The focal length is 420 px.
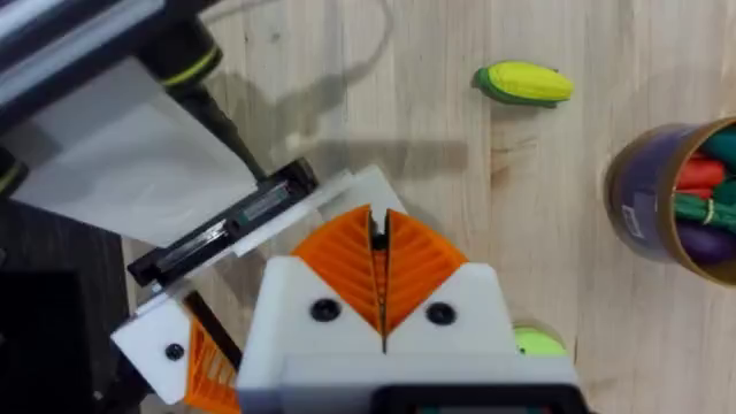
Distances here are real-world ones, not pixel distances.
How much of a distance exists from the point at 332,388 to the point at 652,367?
48.0 centimetres

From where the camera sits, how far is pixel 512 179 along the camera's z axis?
41.6 centimetres

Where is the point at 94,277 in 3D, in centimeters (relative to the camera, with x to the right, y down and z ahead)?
(-86.8, 24.0, 131.2)

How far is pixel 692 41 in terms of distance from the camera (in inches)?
16.11

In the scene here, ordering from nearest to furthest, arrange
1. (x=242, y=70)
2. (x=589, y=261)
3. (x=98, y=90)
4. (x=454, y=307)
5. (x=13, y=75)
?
1. (x=13, y=75)
2. (x=98, y=90)
3. (x=454, y=307)
4. (x=242, y=70)
5. (x=589, y=261)

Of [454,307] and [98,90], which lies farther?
[454,307]

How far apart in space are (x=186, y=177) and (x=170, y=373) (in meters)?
0.127

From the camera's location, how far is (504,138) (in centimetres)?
41.1

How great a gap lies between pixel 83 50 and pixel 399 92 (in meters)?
0.329

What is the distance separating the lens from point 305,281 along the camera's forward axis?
147 millimetres

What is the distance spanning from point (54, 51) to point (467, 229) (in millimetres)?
373

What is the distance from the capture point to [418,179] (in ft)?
1.348

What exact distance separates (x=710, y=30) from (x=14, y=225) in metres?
1.683

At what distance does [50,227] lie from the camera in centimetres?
128.3

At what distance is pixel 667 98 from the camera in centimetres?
41.5

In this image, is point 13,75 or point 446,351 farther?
point 446,351

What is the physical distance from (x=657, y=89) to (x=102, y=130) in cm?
46.9

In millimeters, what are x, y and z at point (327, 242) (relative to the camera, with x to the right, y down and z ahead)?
(-19, 17, 174)

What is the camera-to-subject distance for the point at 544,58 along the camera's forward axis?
1.324 feet

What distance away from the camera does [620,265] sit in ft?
1.420

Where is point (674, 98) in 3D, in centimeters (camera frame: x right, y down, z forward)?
(29.8, -10.1, 41.5)

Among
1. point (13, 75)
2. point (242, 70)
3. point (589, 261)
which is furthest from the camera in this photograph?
point (589, 261)

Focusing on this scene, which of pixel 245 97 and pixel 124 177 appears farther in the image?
pixel 245 97
